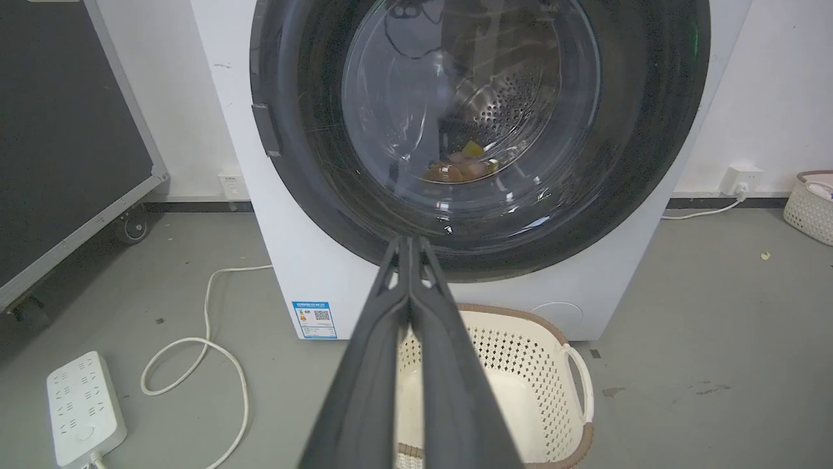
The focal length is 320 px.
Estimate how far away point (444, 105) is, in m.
0.414
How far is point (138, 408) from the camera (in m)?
0.569
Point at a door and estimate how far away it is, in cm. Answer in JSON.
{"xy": [312, 163], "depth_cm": 40.0}
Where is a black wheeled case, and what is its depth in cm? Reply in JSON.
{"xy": [66, 129], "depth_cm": 72.7}
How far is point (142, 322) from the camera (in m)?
0.741
